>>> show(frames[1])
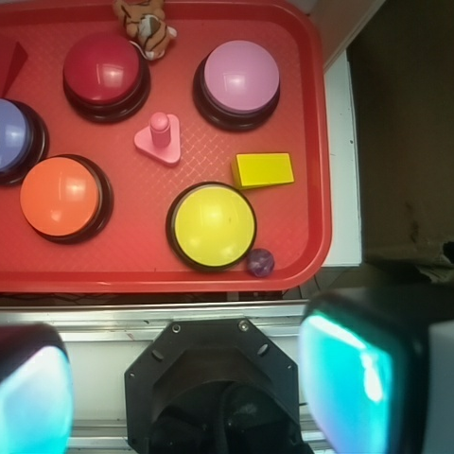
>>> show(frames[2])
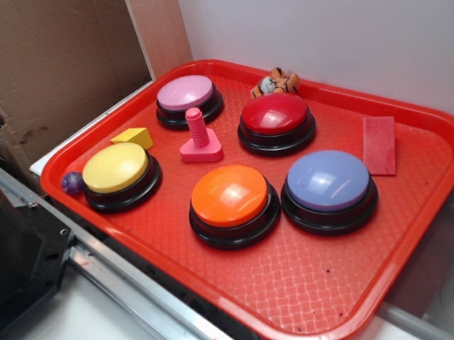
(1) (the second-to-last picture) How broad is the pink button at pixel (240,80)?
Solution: 0.073 metres
